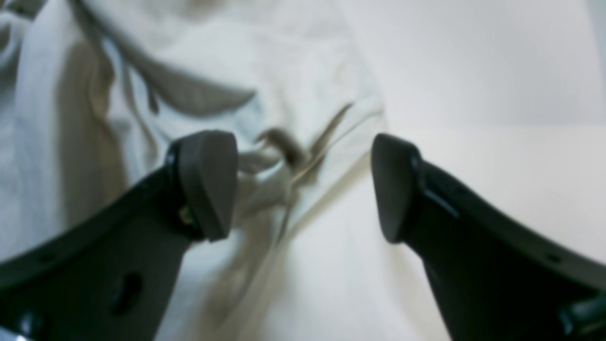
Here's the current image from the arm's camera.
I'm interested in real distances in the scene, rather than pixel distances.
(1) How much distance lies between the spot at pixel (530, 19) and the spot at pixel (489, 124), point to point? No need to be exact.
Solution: 114 mm.
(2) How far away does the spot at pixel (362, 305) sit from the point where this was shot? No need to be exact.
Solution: 156 mm.
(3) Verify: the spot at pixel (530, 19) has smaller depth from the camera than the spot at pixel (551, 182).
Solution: No.
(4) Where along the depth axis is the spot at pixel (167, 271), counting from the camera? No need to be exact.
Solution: 75 mm.
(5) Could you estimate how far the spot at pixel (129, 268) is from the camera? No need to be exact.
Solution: 61 mm.
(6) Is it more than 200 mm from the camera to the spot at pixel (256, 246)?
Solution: No.
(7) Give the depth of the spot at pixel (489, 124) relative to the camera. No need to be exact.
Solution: 193 mm.
